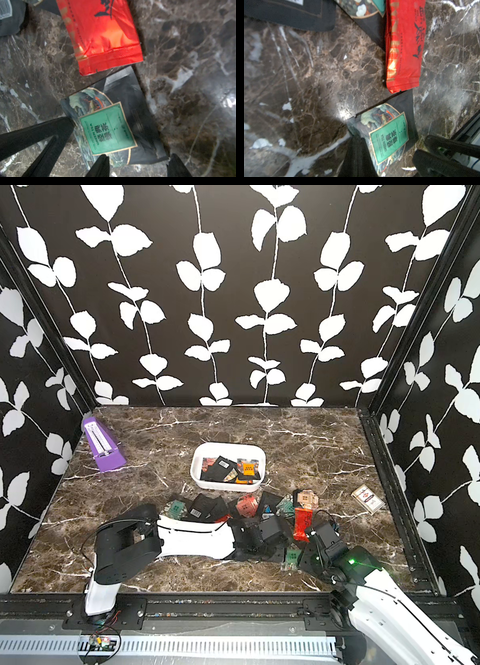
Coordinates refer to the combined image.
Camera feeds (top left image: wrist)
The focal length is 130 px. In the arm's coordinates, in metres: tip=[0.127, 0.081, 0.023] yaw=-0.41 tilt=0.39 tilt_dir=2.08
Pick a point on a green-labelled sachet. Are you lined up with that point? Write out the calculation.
Green-labelled sachet: pixel (108, 129)
Going straight down, the gripper lands at: (143, 143)
Error right in the image ≈ -0.033 m
Error up in the image ≈ 0.006 m
Image right, in the arm's axes = (cos(yaw), sin(yaw)) = (cos(-0.41), sin(-0.41)) = (0.917, -0.399)
Image up, in the arm's axes = (-sin(yaw), cos(yaw)) = (0.399, 0.917)
Move = error right · image right + error up · image up = -0.033 · (0.917, -0.399) + 0.006 · (0.399, 0.917) = (-0.028, 0.019) m
New position = tip + move = (0.127, 0.081) + (-0.028, 0.019) = (0.099, 0.100) m
Distance to move = √((-0.028)² + 0.019²) = 0.034 m
Lined up (within 0.02 m)? 0.034 ≥ 0.02, so no
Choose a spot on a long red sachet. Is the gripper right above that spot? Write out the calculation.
Long red sachet: pixel (97, 14)
Going straight down, the gripper lands at: (143, 143)
Error right in the image ≈ -0.029 m
Error up in the image ≈ 0.093 m
Image right, in the arm's axes = (cos(yaw), sin(yaw)) = (cos(-0.41), sin(-0.41)) = (0.917, -0.399)
Image up, in the arm's axes = (-sin(yaw), cos(yaw)) = (0.399, 0.917)
Move = error right · image right + error up · image up = -0.029 · (0.917, -0.399) + 0.093 · (0.399, 0.917) = (0.011, 0.097) m
New position = tip + move = (0.127, 0.081) + (0.011, 0.097) = (0.138, 0.178) m
Distance to move = √(0.011² + 0.097²) = 0.098 m
Lined up (within 0.02 m)? 0.098 ≥ 0.02, so no
